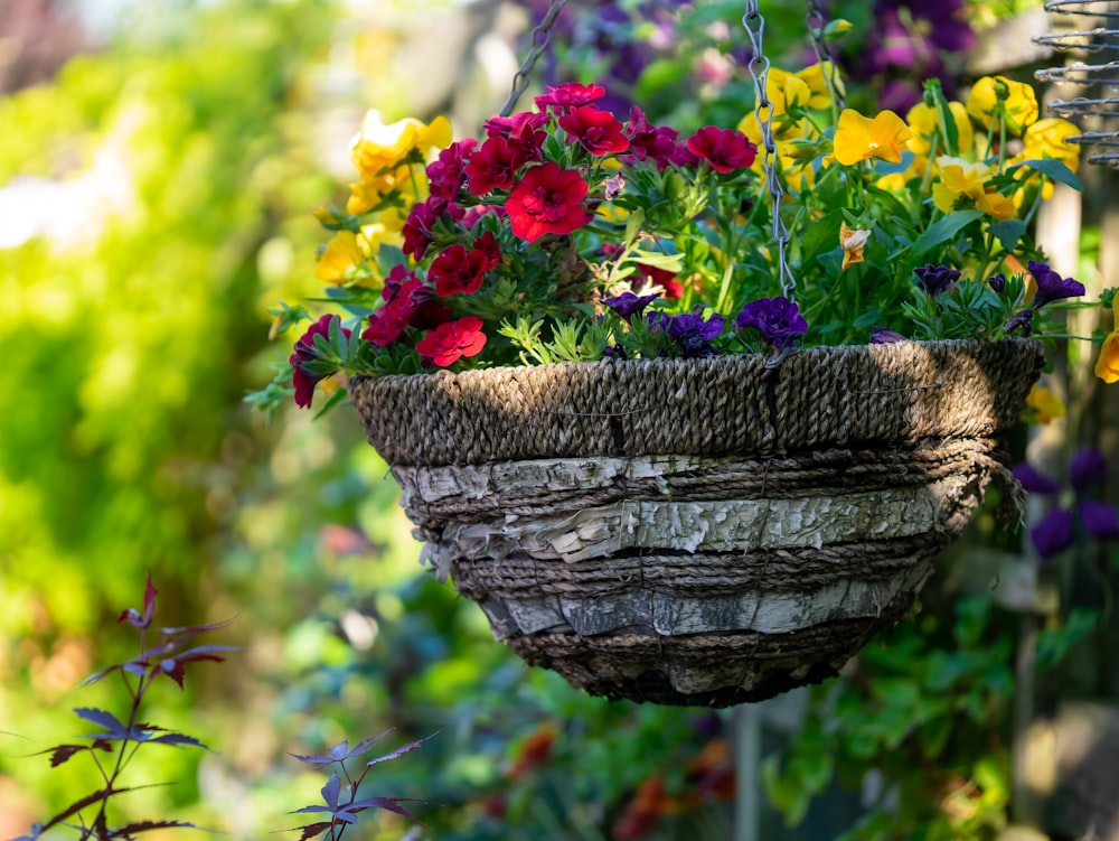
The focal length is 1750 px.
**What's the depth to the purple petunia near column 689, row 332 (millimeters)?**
805 mm.

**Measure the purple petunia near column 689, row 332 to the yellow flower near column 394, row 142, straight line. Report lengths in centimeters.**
23.4 cm.

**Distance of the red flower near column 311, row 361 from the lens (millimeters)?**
884 mm.

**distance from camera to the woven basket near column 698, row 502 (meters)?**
0.803 m.

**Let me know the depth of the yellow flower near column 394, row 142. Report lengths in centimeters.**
94.7 cm.

